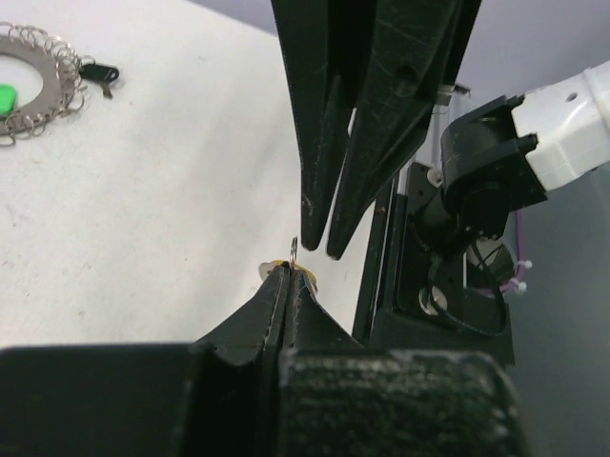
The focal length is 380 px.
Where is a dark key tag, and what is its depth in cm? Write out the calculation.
Position in the image: (91, 71)
Edge pixels: (80, 69), (118, 77)
Span in the image = √((118 − 80)² + (77 − 69)²) = 39 px
Real span ≈ 4.2 cm
Distance from the camera = focal length × real span / span in the image = 380 × 4.2 / 39 = 40.9 cm
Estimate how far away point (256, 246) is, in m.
0.343
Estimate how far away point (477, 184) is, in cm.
28.1
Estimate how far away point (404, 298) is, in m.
0.345
